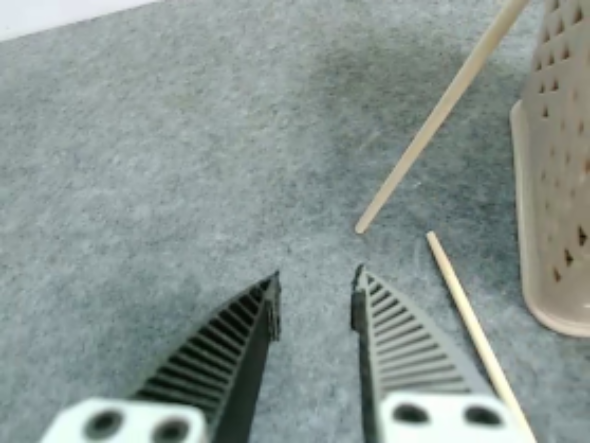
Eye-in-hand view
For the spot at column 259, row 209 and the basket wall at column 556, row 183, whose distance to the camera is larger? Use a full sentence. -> Depth comparison of the spot at column 259, row 209 and the basket wall at column 556, row 183: the farther is the spot at column 259, row 209.
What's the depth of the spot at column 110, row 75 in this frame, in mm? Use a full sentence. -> The picture puts the spot at column 110, row 75 at a depth of 355 mm.
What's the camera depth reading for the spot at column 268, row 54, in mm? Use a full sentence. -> The estimated depth of the spot at column 268, row 54 from the camera is 322 mm.
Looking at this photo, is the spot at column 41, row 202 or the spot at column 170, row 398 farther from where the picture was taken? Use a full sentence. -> Seen from the camera, of the spot at column 41, row 202 and the spot at column 170, row 398 the further one is the spot at column 41, row 202.
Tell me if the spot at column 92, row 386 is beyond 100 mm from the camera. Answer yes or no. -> yes
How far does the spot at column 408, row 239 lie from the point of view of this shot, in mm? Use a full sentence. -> The spot at column 408, row 239 is at a depth of 213 mm.
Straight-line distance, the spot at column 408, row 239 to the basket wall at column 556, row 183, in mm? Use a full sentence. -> The distance from the spot at column 408, row 239 to the basket wall at column 556, row 183 is 72 mm.
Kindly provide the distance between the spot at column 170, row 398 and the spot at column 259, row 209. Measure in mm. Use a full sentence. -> As the crow flies, the spot at column 170, row 398 to the spot at column 259, row 209 is 169 mm.
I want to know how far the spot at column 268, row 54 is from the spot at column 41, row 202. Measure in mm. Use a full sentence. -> The spot at column 41, row 202 lies at a distance from the spot at column 268, row 54 of about 197 mm.
